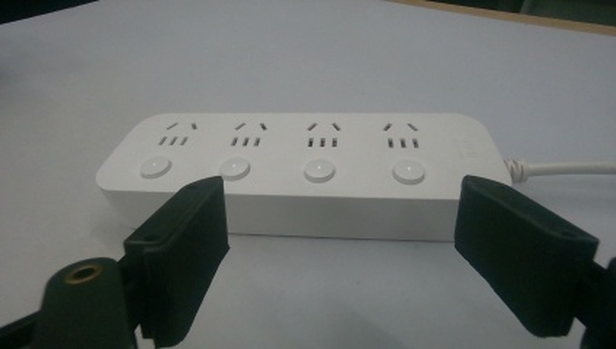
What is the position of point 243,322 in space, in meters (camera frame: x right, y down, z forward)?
(-0.027, 0.062, 0.134)

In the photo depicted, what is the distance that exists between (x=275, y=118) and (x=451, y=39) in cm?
24.4

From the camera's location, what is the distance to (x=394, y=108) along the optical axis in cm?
24.4

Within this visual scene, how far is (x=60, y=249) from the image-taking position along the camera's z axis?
0.539 ft

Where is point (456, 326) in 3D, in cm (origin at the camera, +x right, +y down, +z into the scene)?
(6.1, 6.2, 12.8)

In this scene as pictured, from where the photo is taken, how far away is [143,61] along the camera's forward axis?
1.092 ft

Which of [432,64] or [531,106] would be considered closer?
[531,106]

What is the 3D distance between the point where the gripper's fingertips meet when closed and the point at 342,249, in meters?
0.054

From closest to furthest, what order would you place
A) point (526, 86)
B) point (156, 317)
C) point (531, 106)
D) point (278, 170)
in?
point (156, 317) → point (278, 170) → point (531, 106) → point (526, 86)

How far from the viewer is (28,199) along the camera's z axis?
7.56 inches

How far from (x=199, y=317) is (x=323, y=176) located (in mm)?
82

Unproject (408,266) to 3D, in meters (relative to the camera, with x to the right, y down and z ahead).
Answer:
(0.048, 0.043, 0.148)

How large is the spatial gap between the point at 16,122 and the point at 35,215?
0.423 ft

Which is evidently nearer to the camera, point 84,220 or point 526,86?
point 84,220

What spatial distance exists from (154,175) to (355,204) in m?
0.098

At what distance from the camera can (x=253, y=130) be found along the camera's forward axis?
0.585ft

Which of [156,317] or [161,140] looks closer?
[156,317]

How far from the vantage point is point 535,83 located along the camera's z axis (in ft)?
0.856

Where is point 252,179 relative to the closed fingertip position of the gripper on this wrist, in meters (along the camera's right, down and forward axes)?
(-0.035, -0.006, 0.038)

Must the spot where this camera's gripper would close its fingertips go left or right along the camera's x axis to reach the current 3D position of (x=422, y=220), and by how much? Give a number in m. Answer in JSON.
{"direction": "right", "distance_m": 0.044}

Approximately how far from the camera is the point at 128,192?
0.150m

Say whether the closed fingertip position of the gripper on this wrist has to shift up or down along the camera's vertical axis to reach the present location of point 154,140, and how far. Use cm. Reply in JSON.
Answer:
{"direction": "up", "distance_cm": 2.8}

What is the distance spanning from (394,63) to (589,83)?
0.516ft

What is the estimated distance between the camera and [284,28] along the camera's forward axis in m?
0.374

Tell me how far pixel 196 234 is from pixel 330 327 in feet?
0.269

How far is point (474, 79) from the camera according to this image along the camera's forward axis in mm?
270

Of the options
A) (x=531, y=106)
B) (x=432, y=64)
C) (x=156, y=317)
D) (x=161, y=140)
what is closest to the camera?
(x=156, y=317)
